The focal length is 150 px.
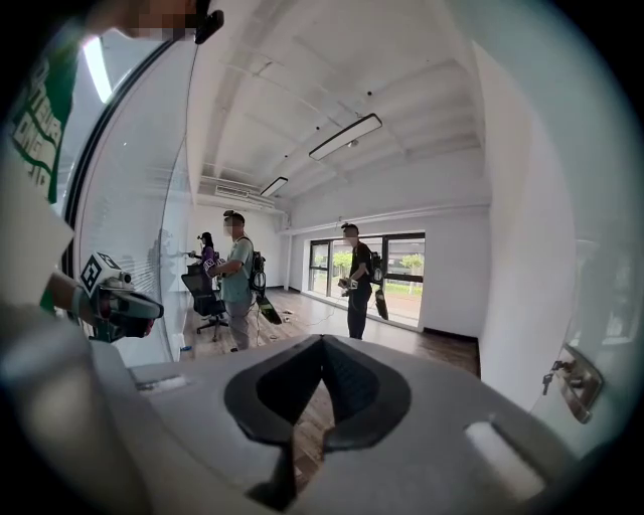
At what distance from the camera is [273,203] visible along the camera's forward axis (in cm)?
475.4

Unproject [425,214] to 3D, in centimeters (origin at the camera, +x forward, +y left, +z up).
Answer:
(224.1, -169.0, 70.7)

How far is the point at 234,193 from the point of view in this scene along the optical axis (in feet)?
13.27

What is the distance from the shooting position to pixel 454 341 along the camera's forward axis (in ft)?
5.40

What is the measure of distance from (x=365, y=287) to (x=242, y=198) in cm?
441.9

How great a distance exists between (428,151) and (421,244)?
5.598 ft

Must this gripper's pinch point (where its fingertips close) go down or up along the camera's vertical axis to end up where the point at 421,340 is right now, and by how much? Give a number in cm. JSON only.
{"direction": "down", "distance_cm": 119.2}

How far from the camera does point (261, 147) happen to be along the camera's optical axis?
2.60m

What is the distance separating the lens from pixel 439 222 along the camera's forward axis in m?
2.10

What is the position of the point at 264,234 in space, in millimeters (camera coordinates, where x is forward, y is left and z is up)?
(4984, 2059, 752)

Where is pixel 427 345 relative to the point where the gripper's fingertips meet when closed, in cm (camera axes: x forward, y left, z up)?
(161.5, -144.6, -119.2)

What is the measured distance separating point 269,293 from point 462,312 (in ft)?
14.67

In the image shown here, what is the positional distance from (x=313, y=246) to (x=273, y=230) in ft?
5.39

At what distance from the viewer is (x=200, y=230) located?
3702 mm

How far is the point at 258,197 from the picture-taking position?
4412 millimetres

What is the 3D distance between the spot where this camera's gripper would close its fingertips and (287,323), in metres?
2.71

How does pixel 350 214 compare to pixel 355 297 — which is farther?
pixel 350 214

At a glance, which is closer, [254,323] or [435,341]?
[435,341]

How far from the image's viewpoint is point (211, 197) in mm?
3619

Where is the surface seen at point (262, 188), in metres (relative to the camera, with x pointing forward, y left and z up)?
(4.319, 1.934, 2.125)

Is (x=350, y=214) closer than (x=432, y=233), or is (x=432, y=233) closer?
(x=432, y=233)

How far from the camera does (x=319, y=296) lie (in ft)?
13.34

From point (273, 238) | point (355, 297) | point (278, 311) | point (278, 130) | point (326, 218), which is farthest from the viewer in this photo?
point (273, 238)

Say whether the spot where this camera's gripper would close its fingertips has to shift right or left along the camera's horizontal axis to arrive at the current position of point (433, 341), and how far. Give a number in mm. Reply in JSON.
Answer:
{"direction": "right", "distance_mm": 1598}

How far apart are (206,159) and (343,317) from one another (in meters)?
4.69

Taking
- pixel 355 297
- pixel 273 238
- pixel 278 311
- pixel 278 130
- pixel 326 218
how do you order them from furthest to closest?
pixel 273 238 > pixel 326 218 > pixel 278 311 > pixel 278 130 > pixel 355 297

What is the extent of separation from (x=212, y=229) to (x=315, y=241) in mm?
3172
